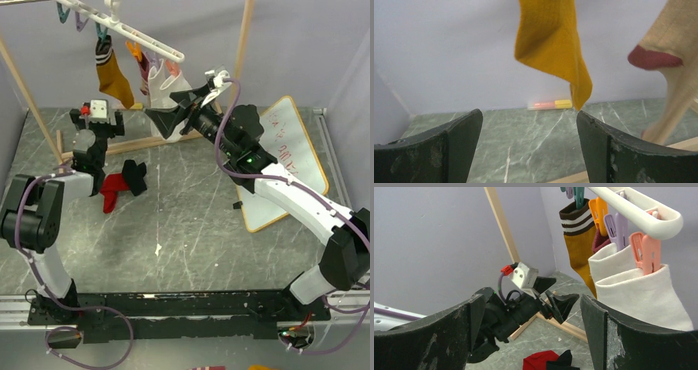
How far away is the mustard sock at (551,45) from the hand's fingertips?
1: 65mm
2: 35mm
1
